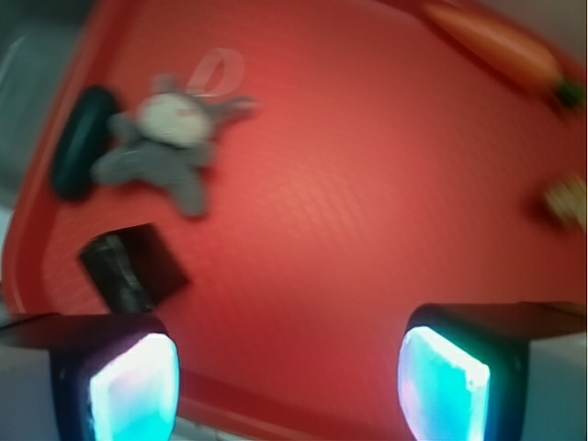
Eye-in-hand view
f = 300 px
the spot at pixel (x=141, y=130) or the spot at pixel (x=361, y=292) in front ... spot at pixel (x=141, y=130)
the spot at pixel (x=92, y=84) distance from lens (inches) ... 7.1
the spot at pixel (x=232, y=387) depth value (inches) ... 7.0
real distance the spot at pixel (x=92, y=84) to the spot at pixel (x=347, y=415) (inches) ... 10.2
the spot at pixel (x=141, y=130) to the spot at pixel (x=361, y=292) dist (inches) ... 6.1
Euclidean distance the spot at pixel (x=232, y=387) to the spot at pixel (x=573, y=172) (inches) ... 10.8
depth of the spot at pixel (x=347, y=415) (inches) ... 7.0
